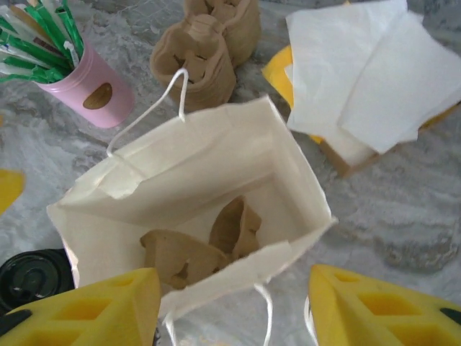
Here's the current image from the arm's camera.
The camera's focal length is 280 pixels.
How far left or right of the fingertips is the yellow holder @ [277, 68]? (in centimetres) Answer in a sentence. The off-center distance of the yellow holder @ [277, 68] from the gripper centerline is 7.5 centimetres to the right.
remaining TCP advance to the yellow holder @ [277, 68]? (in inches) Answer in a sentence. Along the tool axis, the yellow holder @ [277, 68] sits beyond the tool tip by 16.3 inches.
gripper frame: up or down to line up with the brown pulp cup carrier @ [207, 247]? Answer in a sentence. To aim directly at the brown pulp cup carrier @ [207, 247], the end effector must shift, in its own frame, down.
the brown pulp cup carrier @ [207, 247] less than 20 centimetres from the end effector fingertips no
